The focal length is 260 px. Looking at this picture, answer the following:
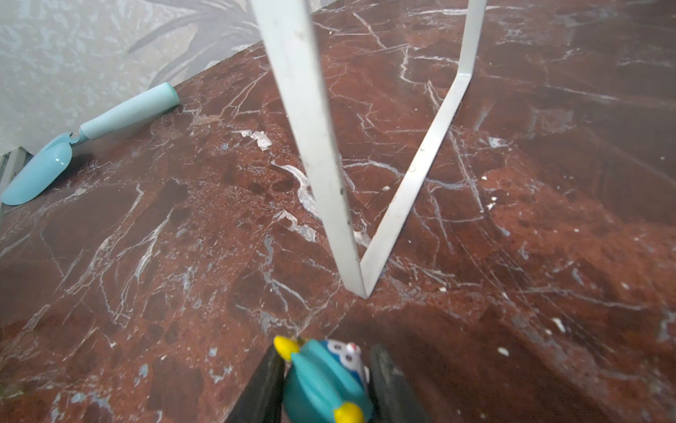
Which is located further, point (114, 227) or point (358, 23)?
point (358, 23)

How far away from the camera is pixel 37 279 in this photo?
7.28 inches

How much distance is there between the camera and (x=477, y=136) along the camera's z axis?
0.188 m

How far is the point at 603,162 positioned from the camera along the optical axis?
158 mm

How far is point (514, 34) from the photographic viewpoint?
0.260 m

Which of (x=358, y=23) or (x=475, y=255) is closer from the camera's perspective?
(x=475, y=255)

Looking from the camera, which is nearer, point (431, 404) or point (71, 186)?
point (431, 404)

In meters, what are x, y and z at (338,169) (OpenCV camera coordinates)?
(0.000, -0.010, 0.067)

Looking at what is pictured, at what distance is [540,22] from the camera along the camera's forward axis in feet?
0.866

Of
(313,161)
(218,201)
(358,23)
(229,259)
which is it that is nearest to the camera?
(313,161)

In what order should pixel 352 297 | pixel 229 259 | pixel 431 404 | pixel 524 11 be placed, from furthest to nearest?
1. pixel 524 11
2. pixel 229 259
3. pixel 352 297
4. pixel 431 404

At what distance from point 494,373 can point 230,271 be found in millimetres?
139

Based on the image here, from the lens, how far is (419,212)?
160mm

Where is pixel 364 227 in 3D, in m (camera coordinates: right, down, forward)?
(0.015, 0.009, 0.161)

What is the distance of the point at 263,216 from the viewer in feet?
0.593

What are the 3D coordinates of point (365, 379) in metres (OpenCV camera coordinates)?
(0.008, 0.050, 0.086)

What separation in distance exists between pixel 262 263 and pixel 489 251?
124 millimetres

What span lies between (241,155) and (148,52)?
0.296 metres

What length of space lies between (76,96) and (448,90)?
475 mm

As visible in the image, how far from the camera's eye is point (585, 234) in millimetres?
136

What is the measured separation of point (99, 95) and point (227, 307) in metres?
0.410

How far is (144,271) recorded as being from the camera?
0.560ft

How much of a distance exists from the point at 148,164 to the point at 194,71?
0.246m
